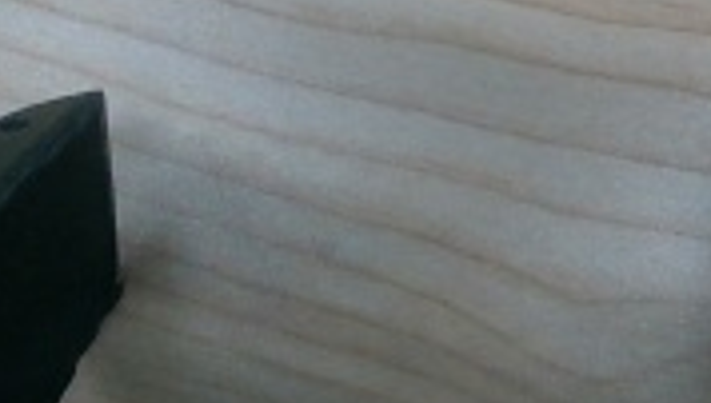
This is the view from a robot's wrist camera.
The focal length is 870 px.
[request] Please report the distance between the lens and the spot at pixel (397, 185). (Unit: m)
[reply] 0.107 m.
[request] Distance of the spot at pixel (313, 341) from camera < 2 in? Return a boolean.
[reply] False
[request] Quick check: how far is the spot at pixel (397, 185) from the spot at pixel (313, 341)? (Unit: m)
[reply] 0.021 m.
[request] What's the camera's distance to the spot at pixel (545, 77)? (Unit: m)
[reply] 0.112 m.
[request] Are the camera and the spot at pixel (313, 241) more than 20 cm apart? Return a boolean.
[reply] False
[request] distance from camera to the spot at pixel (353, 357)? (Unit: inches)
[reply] 3.9 in.
